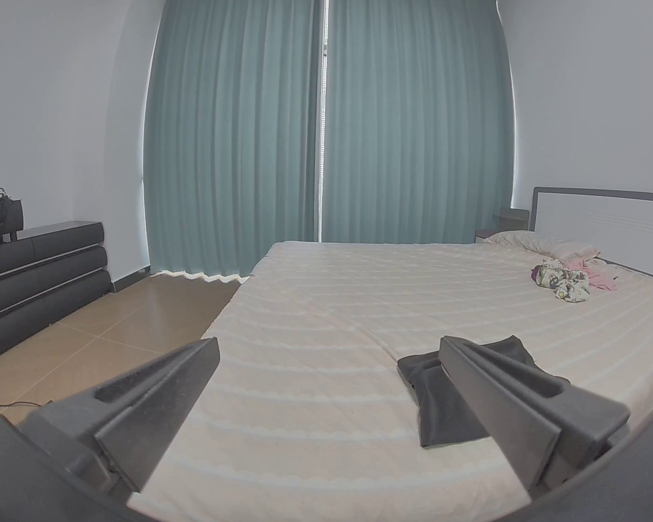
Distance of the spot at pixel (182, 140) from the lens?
Roughly 165 centimetres.
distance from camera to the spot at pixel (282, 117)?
Estimated at 164 centimetres.
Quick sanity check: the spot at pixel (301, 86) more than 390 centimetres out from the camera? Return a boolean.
False
